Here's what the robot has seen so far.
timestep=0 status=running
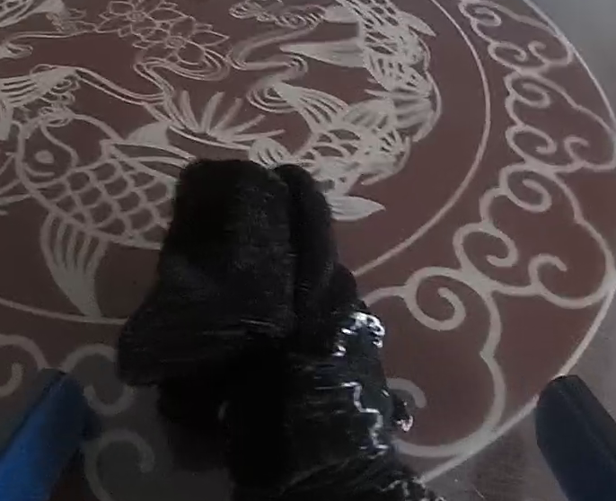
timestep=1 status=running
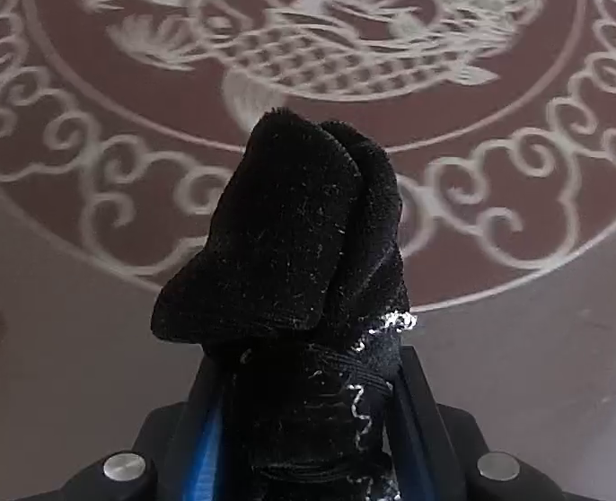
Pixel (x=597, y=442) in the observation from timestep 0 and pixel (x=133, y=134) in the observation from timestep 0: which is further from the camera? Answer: As for pixel (x=597, y=442) in the observation from timestep 0 and pixel (x=133, y=134) in the observation from timestep 0, the farther away is pixel (x=133, y=134) in the observation from timestep 0.
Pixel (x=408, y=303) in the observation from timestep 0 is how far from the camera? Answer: Seen from the camera, pixel (x=408, y=303) in the observation from timestep 0 lies at a depth of 0.138m.
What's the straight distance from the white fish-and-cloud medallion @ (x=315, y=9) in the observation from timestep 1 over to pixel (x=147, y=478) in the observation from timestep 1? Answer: As the crow flies, the white fish-and-cloud medallion @ (x=315, y=9) in the observation from timestep 1 to pixel (x=147, y=478) in the observation from timestep 1 is 0.215m.
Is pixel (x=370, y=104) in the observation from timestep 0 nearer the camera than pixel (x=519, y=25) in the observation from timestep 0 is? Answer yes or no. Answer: Yes.
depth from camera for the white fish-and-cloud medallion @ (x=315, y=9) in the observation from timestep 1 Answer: The camera sees the white fish-and-cloud medallion @ (x=315, y=9) in the observation from timestep 1 at a depth of 0.234m.
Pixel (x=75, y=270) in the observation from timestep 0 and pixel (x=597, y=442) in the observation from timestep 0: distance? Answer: The vector from pixel (x=75, y=270) in the observation from timestep 0 to pixel (x=597, y=442) in the observation from timestep 0 has a length of 0.125m.
